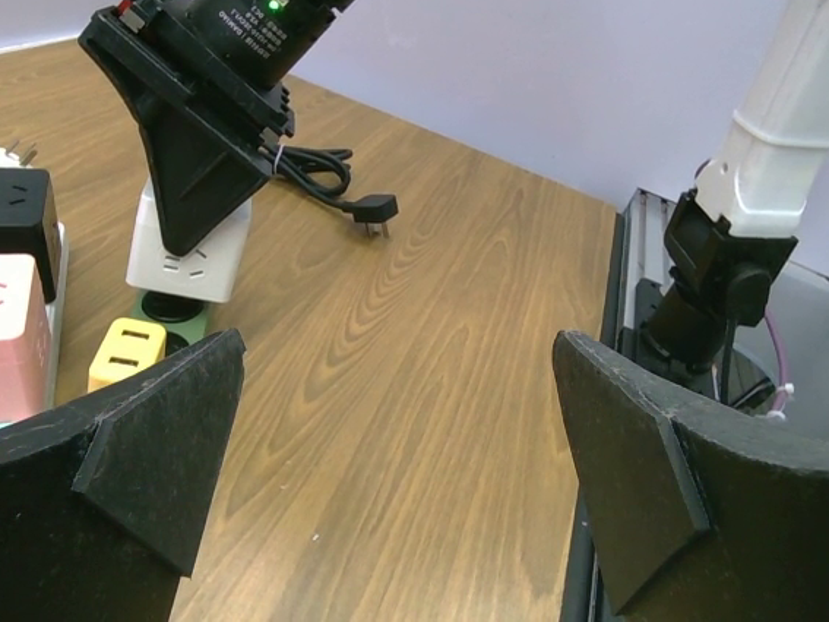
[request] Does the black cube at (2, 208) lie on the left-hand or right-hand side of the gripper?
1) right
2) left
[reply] 2
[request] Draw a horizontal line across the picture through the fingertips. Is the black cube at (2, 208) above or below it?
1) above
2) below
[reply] 1
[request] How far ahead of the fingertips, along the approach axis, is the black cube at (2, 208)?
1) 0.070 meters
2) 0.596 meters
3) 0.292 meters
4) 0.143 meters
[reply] 4
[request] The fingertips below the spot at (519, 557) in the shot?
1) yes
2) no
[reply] 2
